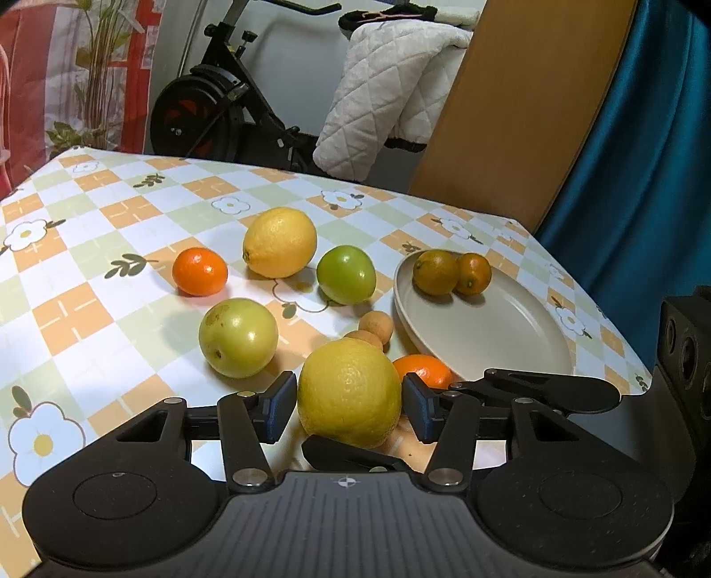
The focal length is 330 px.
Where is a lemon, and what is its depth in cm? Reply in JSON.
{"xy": [349, 400], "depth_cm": 13.9}
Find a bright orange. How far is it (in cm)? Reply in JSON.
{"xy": [198, 267], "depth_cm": 21.6}
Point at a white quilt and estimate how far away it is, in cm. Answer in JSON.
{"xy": [401, 67], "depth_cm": 64.4}
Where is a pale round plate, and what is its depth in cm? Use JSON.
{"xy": [502, 328], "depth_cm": 30.9}
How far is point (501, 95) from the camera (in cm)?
52.9
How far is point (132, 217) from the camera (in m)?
0.277
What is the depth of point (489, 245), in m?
0.474
